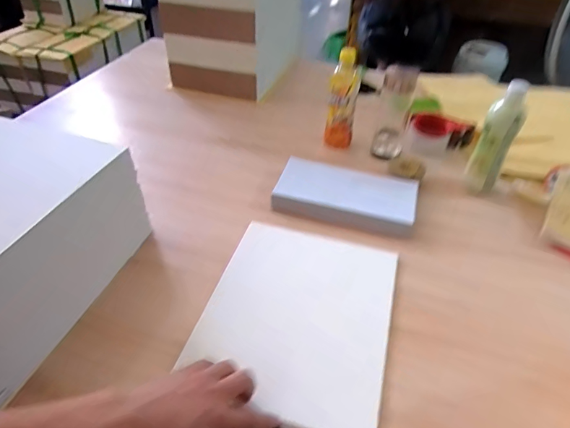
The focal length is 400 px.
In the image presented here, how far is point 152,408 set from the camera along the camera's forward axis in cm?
37.1

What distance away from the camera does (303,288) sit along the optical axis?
2.089 feet

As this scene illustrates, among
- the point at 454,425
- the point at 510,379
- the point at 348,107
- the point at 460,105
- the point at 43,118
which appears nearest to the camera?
the point at 454,425

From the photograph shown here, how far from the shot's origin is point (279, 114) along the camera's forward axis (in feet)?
4.535

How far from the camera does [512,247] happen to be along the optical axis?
68.0 cm

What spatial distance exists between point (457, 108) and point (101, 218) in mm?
859

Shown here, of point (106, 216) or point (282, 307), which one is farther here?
point (282, 307)

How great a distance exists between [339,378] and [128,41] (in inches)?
91.18

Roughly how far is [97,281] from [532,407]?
60.3 cm

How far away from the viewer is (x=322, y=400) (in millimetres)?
587

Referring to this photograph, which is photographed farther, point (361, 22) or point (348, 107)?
point (361, 22)

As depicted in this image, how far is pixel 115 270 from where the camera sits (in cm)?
62.4

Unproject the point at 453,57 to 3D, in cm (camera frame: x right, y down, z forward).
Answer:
(101.0, -93.8, 241.8)

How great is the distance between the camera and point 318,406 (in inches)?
22.90

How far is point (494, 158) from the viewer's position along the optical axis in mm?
748

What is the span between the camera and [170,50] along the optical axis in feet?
3.556

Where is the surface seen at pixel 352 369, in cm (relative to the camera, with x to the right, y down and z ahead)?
(10.1, 23.3, 60.4)

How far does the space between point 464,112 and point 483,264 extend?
1.551 feet

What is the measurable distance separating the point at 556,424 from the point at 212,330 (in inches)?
17.77

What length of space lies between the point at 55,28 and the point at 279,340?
2390 millimetres

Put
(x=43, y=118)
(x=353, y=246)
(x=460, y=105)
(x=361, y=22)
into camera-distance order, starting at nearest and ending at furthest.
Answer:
1. (x=353, y=246)
2. (x=460, y=105)
3. (x=43, y=118)
4. (x=361, y=22)

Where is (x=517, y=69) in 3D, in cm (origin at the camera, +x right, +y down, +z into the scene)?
(131.0, -81.5, 226.9)

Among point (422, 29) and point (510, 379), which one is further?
point (422, 29)
